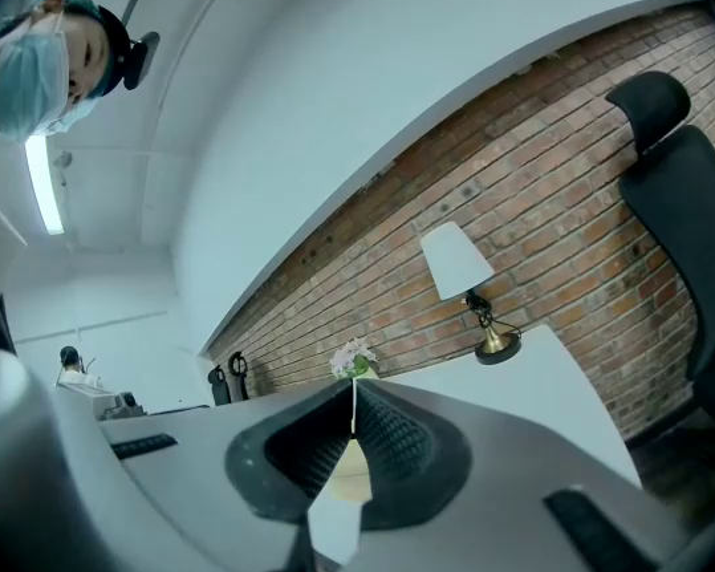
Question: Where along the depth axis is the spot at x=388, y=205, counting from the camera, in cm? Roughly is fine. Just the number.
Answer: 70

Question: Is the spot at x=384, y=329 nearer to the camera than the spot at x=519, y=308, or the other way round?
Answer: spot at x=519, y=308

Question: I need to know which is nearer the camera, the spot at x=227, y=392 or the spot at x=520, y=236.
Answer: spot at x=520, y=236

Question: Could you estimate how far the spot at x=362, y=280 is from the camera, in cm? Roughly is fine. Just the number.
Answer: 80

